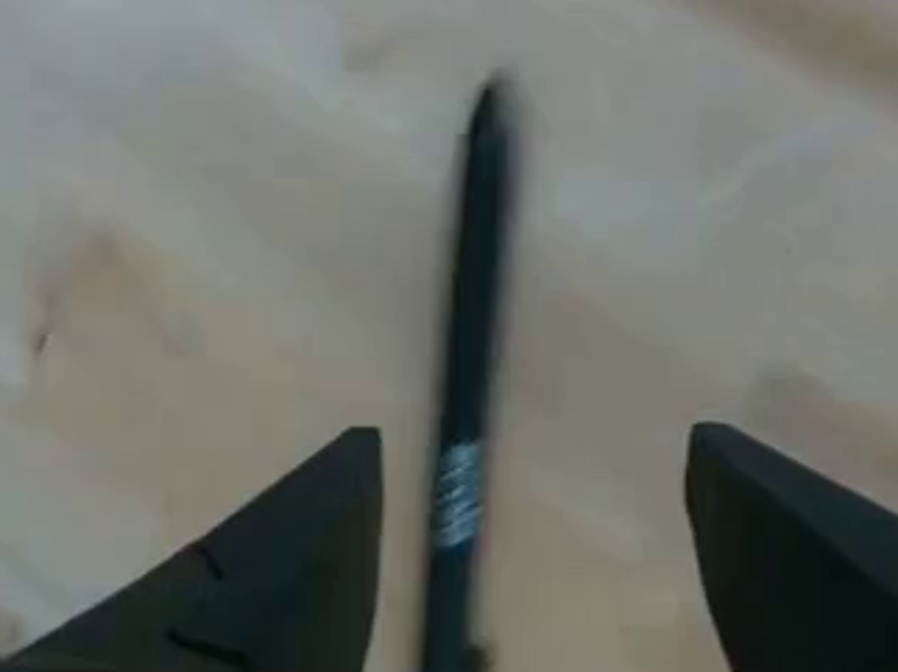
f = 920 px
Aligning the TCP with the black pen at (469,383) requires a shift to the left.
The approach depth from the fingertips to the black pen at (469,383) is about 60 mm.
